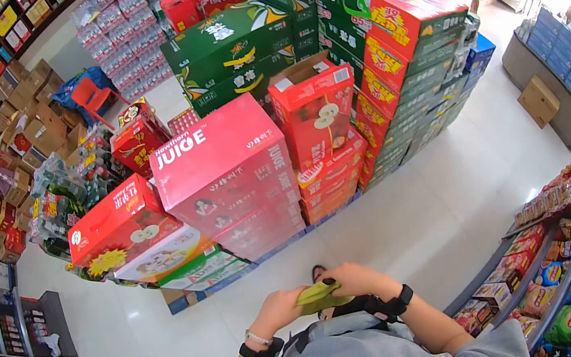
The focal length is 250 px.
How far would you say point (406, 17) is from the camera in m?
0.432

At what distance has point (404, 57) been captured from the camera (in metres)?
0.525

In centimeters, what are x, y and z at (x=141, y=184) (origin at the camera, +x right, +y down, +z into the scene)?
(-38.7, 1.6, 59.2)

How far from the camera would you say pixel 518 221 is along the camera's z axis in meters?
1.056

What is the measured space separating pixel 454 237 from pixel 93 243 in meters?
1.847

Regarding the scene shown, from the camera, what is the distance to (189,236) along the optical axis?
30.53 inches

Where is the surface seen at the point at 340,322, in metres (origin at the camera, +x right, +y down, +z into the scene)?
(0.118, 0.309, 0.463)

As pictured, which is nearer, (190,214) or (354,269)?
(354,269)

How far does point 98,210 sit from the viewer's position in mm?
578

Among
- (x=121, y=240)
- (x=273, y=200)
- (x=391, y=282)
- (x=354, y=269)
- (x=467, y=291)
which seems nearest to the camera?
(x=391, y=282)

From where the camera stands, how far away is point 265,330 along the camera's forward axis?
0.404m

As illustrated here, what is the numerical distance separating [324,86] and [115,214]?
656mm

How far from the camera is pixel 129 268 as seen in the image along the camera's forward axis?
2.438ft

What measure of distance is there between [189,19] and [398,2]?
0.898 m

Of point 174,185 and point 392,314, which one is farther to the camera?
point 174,185

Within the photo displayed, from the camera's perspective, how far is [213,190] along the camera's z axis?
63.9 cm

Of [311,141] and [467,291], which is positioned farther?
[467,291]

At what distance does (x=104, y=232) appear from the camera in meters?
0.550

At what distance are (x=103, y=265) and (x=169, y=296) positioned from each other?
1.020 m

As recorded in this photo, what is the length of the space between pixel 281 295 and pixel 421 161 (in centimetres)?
141.6

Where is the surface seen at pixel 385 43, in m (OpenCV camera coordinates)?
(0.263, -0.358, 0.553)

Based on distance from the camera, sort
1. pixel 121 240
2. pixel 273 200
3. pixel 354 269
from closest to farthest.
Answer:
pixel 354 269 < pixel 121 240 < pixel 273 200

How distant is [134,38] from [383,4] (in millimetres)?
2752
